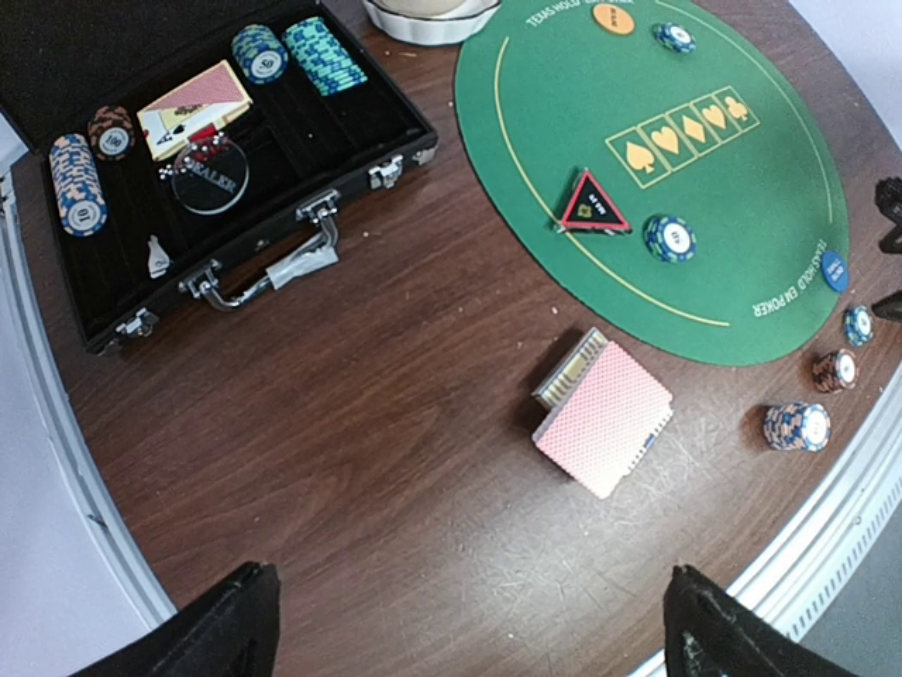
Question: How far left/right must the TCP travel to sit in line with the black case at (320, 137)?
(A) left by 11.3 centimeters (B) right by 11.3 centimeters
Answer: A

Question: Along the line the hand is pointing, how far ahead of the fingertips does the black case lie?
(A) 18.4 centimeters (B) 30.2 centimeters (C) 49.6 centimeters
Answer: B

